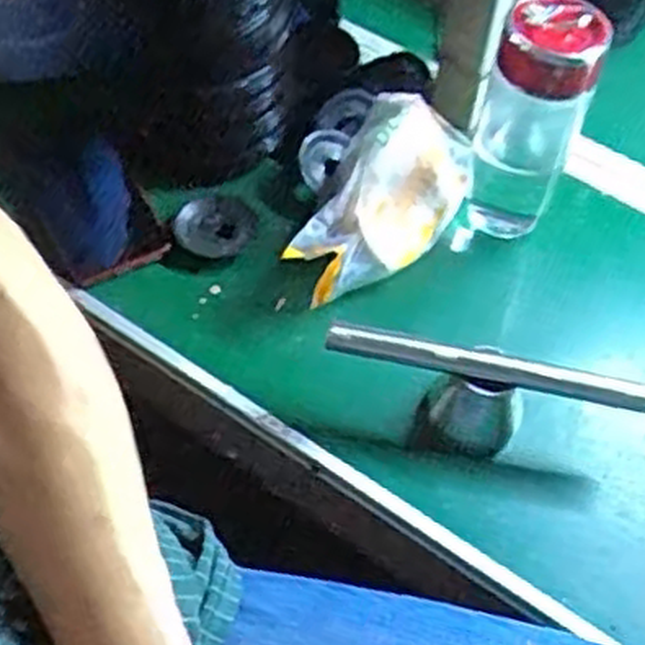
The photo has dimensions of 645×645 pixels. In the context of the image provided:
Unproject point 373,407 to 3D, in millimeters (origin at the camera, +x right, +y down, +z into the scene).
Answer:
(34, 57, 611)

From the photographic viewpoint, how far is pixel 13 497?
1.230 ft

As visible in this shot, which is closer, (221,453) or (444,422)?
(444,422)

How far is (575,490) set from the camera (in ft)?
1.90

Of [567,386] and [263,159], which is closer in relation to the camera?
[567,386]

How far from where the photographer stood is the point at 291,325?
2.094 ft

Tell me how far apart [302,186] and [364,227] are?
9.5cm

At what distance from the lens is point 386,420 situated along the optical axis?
609 mm

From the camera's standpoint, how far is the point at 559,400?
60.5cm

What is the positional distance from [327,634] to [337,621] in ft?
0.03

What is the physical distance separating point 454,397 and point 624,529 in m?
0.14

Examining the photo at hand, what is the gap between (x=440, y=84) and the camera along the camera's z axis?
81.0 cm

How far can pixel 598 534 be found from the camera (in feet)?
1.84

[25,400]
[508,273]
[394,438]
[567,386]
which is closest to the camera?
[25,400]

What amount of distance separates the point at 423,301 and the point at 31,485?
36.0 cm

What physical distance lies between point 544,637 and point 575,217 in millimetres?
371

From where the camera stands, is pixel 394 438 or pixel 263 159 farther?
pixel 263 159

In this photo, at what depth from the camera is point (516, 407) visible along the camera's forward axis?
0.57m

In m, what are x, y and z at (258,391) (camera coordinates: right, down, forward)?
(-0.044, 0.047, 0.626)

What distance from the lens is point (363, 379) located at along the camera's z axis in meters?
0.62

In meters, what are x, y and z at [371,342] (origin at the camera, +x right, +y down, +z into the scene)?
(0.030, 0.012, 0.556)

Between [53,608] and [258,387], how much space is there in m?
0.27

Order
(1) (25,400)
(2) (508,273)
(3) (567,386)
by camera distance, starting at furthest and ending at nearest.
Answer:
(2) (508,273) > (3) (567,386) > (1) (25,400)
